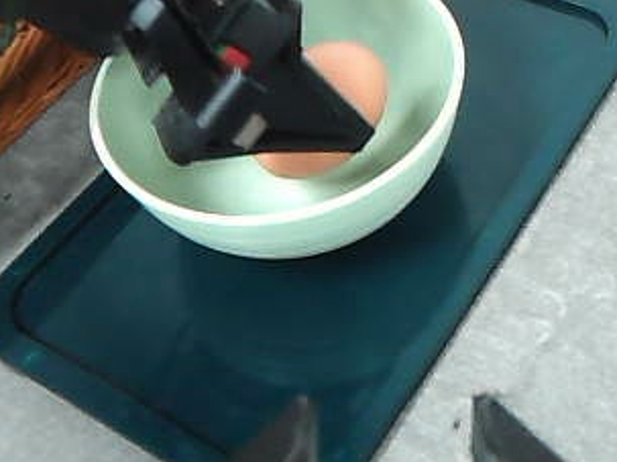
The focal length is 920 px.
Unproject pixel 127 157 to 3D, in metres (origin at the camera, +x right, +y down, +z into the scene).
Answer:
(-0.061, -0.025, 0.320)

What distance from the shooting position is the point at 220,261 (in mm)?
360

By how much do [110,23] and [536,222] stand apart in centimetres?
17.3

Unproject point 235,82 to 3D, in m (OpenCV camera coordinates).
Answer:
(-0.022, -0.044, 0.273)

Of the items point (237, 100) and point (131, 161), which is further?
point (131, 161)

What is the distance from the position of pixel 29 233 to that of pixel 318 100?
154 mm

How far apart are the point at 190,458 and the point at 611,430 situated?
0.139 m

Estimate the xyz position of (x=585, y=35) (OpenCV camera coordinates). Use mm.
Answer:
(121, -86, 394)

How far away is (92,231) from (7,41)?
0.275ft

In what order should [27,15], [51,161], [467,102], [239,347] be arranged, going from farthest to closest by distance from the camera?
1. [51,161]
2. [467,102]
3. [239,347]
4. [27,15]

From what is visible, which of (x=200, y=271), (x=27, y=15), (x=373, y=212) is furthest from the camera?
(x=200, y=271)

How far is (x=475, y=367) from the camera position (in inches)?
12.54

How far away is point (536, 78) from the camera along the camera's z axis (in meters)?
0.385

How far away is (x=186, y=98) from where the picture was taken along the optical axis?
0.277m

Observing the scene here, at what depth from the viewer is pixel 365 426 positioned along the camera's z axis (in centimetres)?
30.7

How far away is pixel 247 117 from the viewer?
0.925 ft

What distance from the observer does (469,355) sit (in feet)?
1.055

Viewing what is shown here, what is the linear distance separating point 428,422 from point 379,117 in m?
0.115

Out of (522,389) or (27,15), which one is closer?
(27,15)

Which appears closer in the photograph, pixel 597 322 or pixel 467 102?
pixel 597 322

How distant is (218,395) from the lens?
0.326 metres

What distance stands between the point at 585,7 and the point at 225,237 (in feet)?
0.678

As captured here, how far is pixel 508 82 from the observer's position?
386mm
